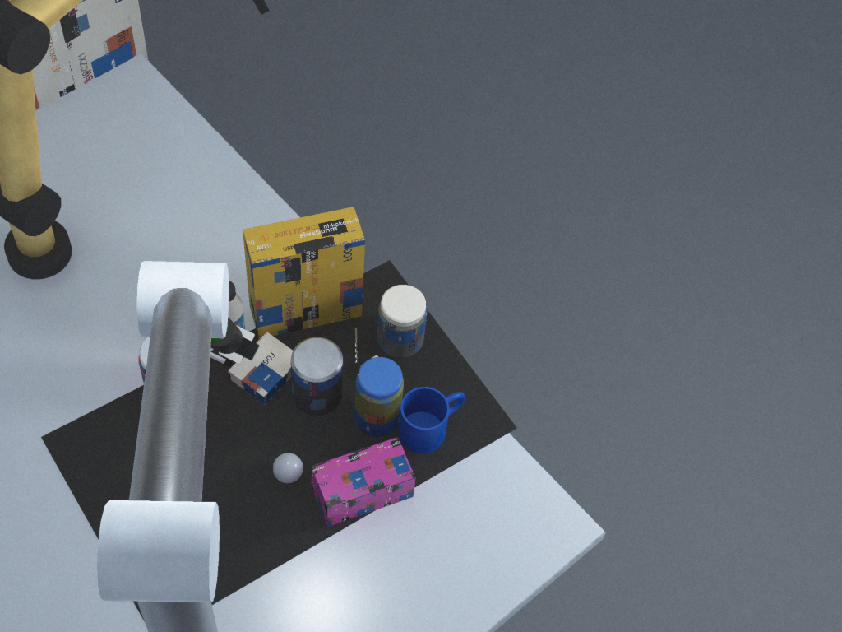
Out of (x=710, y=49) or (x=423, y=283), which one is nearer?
(x=423, y=283)

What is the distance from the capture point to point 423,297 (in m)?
1.925

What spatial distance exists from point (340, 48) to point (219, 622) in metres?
1.739

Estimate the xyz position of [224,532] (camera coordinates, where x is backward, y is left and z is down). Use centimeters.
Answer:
(-182.5, 27.4, 30.2)

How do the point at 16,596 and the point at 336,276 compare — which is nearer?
the point at 16,596

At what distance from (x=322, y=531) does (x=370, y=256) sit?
1.083 metres

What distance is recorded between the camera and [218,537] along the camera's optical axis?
46.88 inches

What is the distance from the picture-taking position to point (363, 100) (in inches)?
120.43

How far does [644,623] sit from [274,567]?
0.910 m

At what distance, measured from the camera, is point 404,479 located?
1.813 metres

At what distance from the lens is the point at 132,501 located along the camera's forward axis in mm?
1155

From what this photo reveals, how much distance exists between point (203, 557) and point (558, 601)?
1439 mm

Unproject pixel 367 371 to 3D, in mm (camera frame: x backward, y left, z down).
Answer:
(-1825, 75, 77)

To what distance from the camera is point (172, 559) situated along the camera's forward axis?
1114 millimetres

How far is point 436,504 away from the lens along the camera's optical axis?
73.53 inches

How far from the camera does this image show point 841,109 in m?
3.136

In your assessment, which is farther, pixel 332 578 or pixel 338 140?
pixel 338 140
